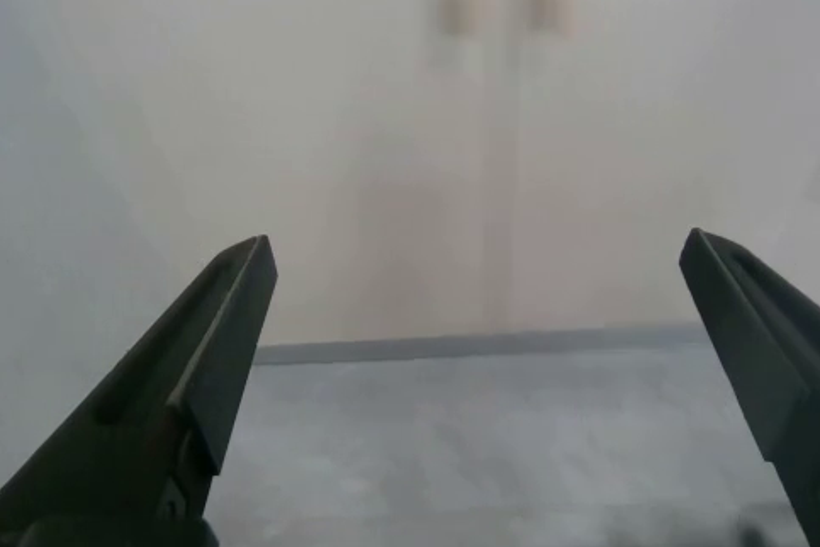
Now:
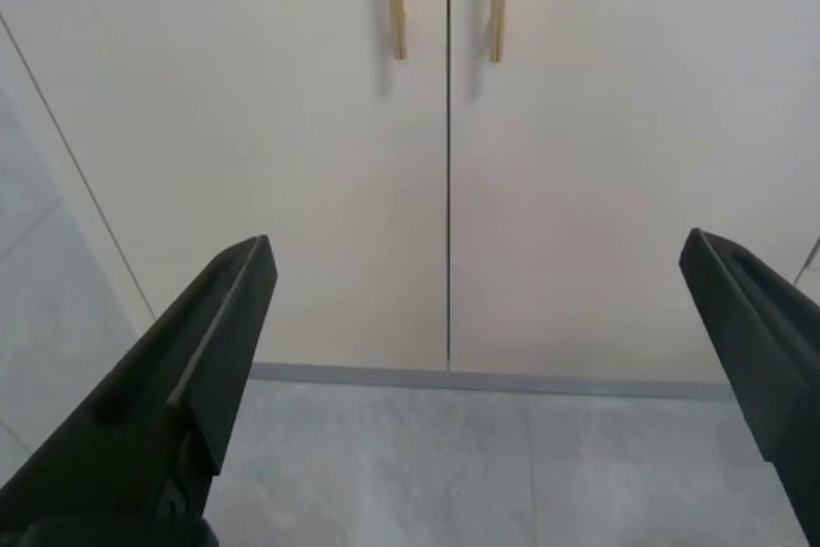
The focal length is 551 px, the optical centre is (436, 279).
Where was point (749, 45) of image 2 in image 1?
[768, 0]
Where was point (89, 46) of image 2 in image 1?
[165, 50]
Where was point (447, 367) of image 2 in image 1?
[491, 332]
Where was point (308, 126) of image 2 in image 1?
[372, 109]
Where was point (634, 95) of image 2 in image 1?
[668, 55]
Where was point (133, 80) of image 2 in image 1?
[206, 79]
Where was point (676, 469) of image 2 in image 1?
[714, 403]
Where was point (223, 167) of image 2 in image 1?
[289, 155]
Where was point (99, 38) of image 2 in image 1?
[175, 41]
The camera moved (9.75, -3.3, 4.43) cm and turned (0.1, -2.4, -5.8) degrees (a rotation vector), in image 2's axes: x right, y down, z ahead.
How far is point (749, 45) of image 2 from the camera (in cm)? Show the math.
In image 1: (768, 0)
Lens distortion: too large to triangulate
Depth by eye ~ 43.9 cm
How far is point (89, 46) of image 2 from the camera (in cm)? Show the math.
In image 1: (165, 50)
Lens distortion: small
Without the rotation = (165, 50) rotated by (-0.1, 2.4, 5.8) degrees = (217, 31)
Disparity in x = 217 - 89 = 128 px
Pixels from centre = 217 - 436 = -219 px
Depth = (focal length * move right - pixels from centre * move ahead) / disparity = (551 * 9.75 - (-219) * 4.43) / 128 = (5372.25 - (-970.17)) / 128 = 6342.42 / 128 = 49.6 cm
